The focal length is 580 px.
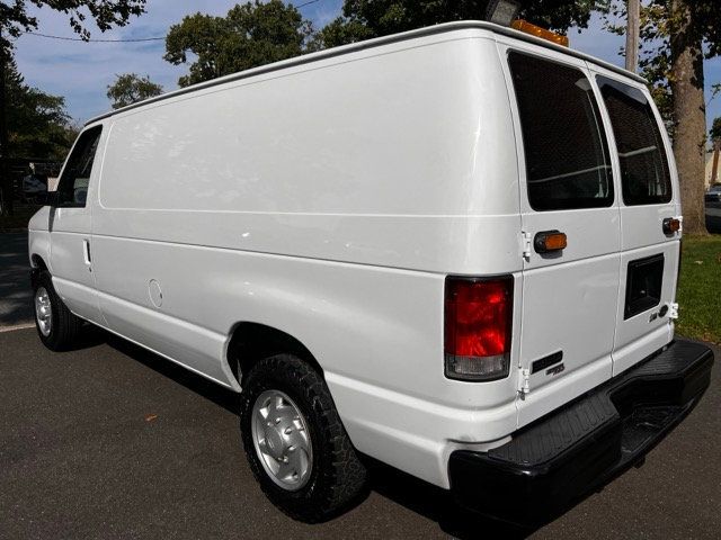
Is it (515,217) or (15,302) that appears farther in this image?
(15,302)

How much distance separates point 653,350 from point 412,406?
65.6 inches

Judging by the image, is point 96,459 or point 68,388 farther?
point 68,388

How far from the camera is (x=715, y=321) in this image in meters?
5.95

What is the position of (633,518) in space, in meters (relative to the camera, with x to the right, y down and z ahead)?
(1.30, 1.18, 2.77)

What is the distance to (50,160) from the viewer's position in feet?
136

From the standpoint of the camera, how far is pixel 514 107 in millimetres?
2152

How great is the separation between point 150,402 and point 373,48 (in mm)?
3058

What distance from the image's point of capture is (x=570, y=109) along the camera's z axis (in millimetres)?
2504

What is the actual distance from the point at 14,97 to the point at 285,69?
144 ft

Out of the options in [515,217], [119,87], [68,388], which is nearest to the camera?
[515,217]

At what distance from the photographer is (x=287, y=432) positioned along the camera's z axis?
9.14ft

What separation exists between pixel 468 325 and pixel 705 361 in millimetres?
1860

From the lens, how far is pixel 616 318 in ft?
8.91

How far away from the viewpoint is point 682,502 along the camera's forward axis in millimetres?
2902

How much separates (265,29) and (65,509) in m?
46.1

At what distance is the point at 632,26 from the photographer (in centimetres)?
923

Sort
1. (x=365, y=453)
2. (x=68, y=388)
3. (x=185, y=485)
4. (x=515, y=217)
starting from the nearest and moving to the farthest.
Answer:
(x=515, y=217), (x=365, y=453), (x=185, y=485), (x=68, y=388)

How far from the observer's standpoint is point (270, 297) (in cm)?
272

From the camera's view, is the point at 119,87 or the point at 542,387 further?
the point at 119,87

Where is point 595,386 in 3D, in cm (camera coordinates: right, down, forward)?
(106, 53, 263)

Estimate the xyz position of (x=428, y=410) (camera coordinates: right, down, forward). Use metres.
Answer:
(0.25, 0.52, 2.16)

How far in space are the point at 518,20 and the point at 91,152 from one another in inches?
135
